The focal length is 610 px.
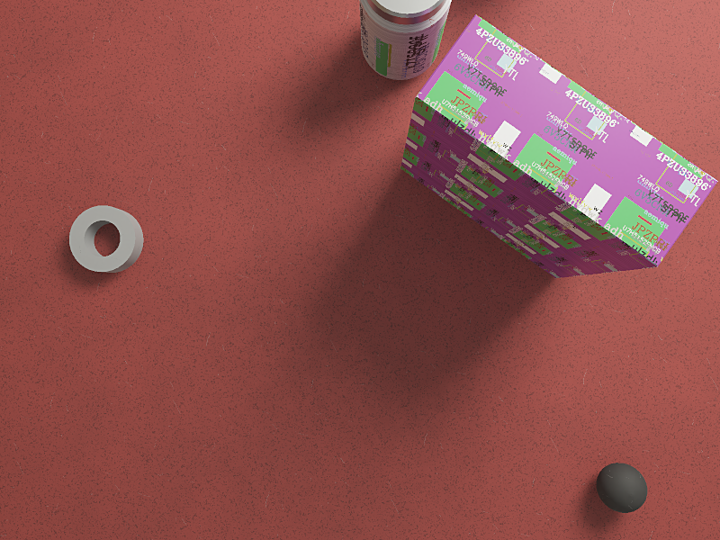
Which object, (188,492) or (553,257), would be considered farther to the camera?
(188,492)

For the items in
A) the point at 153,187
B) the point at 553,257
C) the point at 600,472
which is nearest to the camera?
the point at 553,257

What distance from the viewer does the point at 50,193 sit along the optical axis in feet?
1.826

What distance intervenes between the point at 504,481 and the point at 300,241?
279 mm

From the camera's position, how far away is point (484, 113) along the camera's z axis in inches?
13.92

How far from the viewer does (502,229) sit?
50.8 cm

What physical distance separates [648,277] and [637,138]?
0.228 metres

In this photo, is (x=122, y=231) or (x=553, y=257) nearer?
(x=553, y=257)

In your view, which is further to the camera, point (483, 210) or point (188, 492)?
point (188, 492)

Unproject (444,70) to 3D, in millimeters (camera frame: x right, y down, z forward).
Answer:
(49, -116, 355)

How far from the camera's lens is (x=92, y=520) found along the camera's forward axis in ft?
1.778

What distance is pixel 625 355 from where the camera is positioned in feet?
1.766

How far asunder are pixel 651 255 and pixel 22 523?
0.557m

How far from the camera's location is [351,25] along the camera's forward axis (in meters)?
0.558

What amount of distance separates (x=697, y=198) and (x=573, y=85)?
96mm

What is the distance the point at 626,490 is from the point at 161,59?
54.9 centimetres

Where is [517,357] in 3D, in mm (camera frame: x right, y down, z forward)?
(140, 78, 540)

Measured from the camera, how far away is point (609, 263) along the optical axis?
40.0cm

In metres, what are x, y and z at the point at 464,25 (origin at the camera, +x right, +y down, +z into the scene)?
(0.095, -0.222, 0.555)

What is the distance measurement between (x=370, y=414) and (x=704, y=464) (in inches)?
11.59

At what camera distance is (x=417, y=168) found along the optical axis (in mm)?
510

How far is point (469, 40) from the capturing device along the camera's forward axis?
35.6cm

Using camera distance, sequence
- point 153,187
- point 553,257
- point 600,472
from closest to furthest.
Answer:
point 553,257 → point 600,472 → point 153,187
